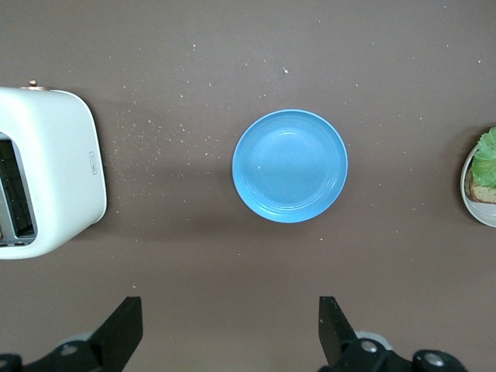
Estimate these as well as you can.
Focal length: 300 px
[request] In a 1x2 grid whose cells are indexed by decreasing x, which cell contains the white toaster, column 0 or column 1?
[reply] column 1
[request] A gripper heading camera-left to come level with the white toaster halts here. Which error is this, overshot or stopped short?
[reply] stopped short
